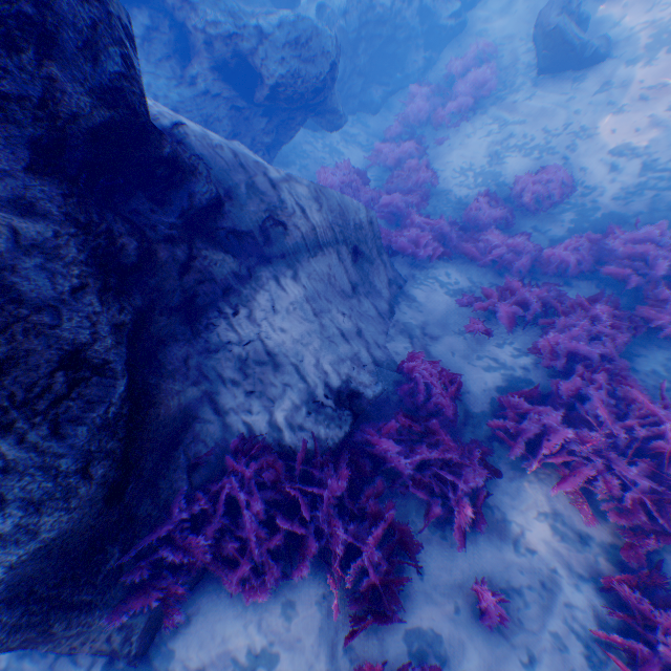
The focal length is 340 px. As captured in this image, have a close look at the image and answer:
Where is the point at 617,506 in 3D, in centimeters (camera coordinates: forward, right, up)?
(420, 353, -215)

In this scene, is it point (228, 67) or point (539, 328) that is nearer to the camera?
point (539, 328)

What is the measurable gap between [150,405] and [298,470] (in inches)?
69.4

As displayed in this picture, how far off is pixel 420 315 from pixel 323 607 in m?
4.84

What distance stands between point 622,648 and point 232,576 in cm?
396

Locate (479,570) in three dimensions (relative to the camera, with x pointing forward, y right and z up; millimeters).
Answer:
(3920, 1684, -2750)

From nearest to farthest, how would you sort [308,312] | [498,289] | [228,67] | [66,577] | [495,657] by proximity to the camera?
[66,577], [495,657], [308,312], [498,289], [228,67]

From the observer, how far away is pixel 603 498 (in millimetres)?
4285

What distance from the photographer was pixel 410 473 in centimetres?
426

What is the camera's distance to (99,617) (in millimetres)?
2766

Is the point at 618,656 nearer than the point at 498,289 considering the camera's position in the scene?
Yes

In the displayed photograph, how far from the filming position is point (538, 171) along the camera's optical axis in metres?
8.73

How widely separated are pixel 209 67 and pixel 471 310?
8.54 m

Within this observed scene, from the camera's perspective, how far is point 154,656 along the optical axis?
3.16 meters

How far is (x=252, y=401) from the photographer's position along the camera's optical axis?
4410 millimetres

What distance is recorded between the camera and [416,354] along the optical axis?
520 cm

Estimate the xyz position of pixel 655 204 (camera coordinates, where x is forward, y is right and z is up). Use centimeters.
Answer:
(721, 689, 281)

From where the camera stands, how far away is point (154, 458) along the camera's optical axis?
133 inches

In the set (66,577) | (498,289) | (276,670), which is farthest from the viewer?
(498,289)

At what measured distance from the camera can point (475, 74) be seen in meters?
10.7

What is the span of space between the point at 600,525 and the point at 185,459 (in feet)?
16.5

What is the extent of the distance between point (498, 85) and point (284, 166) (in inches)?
294
